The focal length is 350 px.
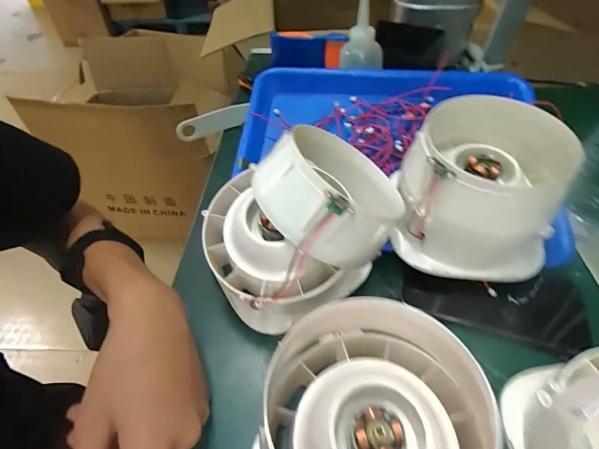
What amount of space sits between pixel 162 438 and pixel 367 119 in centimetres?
36.1

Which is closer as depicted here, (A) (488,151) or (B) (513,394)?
(B) (513,394)

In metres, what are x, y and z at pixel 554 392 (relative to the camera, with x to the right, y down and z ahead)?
(0.160, 0.105, 0.219)

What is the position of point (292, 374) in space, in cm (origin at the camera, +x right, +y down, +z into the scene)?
(-0.5, 10.2, 23.8)

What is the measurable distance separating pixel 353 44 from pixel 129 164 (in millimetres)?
828

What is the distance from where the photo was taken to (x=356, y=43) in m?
0.451

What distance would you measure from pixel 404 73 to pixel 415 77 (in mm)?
15

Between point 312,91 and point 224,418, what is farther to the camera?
point 312,91

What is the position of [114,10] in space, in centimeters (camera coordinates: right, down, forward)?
(-122.2, -141.3, 231.0)

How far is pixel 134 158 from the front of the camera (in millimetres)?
1025

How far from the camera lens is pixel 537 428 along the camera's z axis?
21.9 cm

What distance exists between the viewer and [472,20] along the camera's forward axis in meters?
0.570

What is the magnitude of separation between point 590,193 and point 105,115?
1.002m

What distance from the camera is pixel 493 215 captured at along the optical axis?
26.0 centimetres

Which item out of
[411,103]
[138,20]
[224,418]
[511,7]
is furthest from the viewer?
[138,20]

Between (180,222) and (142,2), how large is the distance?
5.776 ft

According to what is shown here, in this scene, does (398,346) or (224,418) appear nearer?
(398,346)

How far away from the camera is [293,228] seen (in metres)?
0.250

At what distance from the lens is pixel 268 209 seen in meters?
0.264

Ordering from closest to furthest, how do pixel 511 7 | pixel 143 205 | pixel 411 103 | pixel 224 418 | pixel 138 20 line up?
1. pixel 224 418
2. pixel 411 103
3. pixel 511 7
4. pixel 143 205
5. pixel 138 20

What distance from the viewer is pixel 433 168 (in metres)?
0.258

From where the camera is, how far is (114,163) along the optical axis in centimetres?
103.8

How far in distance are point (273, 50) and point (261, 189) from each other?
1.568 ft
